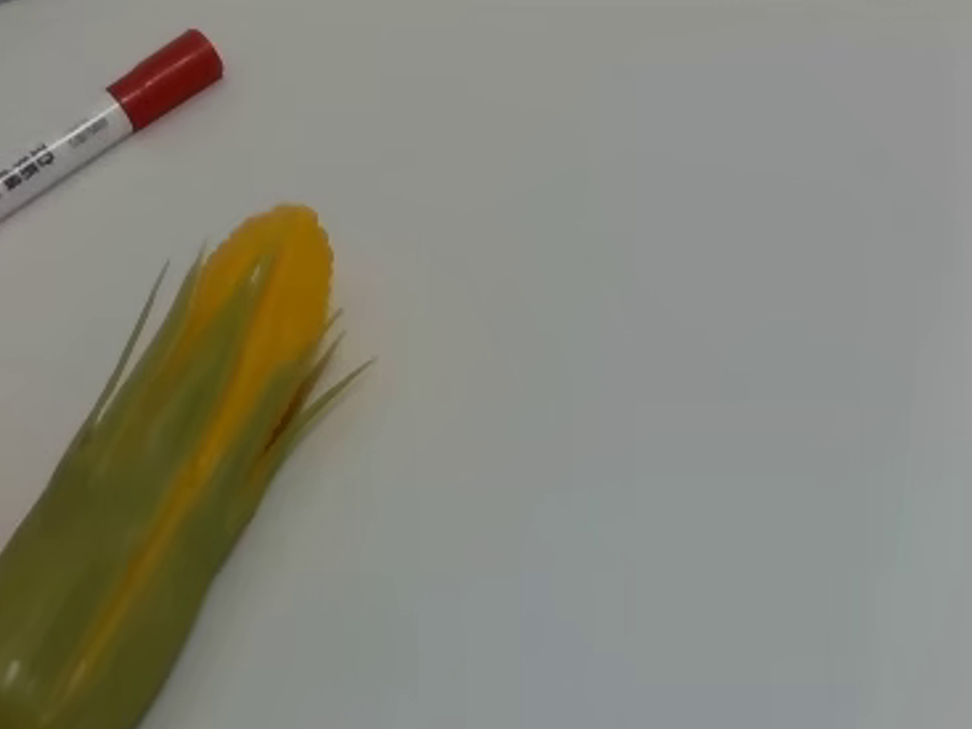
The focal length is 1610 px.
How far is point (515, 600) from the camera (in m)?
0.451
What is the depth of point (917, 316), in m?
0.502
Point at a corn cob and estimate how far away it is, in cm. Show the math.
Location: (133, 544)
Endpoints: (50, 478), (211, 580)
Size in pixels = √((211 - 50)² + (580 - 478)²) = 191 px
Physical size ≈ 5.0 cm
Depth = focal length × physical size / size in pixels = 1610 × 5.0 / 191 = 42.1 cm
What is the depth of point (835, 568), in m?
0.447
